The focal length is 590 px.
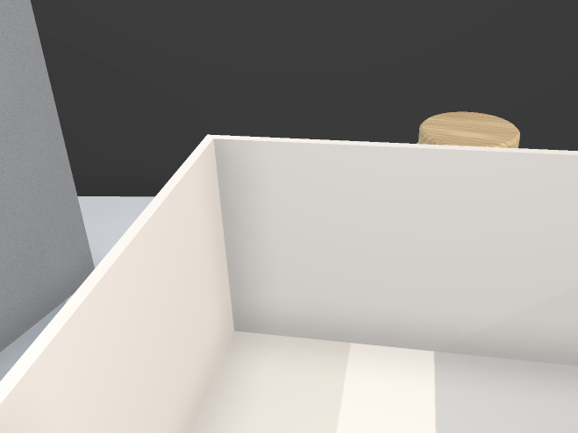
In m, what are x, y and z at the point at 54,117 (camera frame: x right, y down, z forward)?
(-0.189, -0.080, 0.479)

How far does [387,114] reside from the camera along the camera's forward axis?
0.652 meters

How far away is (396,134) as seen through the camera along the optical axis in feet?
2.175

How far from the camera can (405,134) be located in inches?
26.06

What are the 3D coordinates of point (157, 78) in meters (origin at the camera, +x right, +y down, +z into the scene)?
(-0.146, -0.153, 0.654)

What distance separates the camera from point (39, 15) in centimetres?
62.9

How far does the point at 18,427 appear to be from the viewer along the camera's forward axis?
0.211m

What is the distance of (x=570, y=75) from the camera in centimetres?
61.3

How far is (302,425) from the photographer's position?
39.4 cm

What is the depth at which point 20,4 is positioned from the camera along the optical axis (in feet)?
1.411

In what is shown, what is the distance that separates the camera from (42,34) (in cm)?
64.0

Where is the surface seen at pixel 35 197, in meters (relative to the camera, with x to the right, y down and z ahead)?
(-0.203, -0.015, 0.477)

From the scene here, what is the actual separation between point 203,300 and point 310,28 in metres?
0.340

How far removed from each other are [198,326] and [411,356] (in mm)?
164
